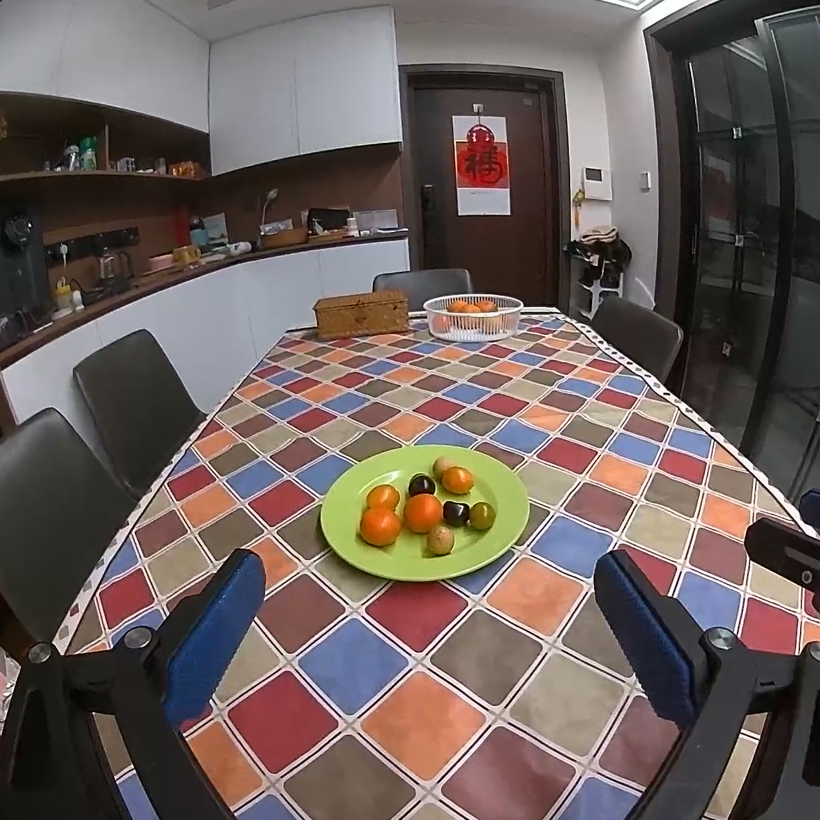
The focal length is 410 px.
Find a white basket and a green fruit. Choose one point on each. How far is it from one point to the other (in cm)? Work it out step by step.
White basket: pixel (472, 317), depth ≈ 92.6 cm
Green fruit: pixel (482, 515), depth ≈ 39.7 cm
Gap across the image ≈ 36.3 cm
Depth gap = 92.6 - 39.7 = 52.9 cm
Straight-line distance = sqrt(gap across the image^2 + depth gap^2) = sqrt(36.3^2 + 52.9^2) = 64.2 cm
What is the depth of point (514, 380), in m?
0.752
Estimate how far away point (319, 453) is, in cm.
56.8
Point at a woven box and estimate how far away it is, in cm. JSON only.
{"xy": [361, 313], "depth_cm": 105.3}
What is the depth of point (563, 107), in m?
1.737
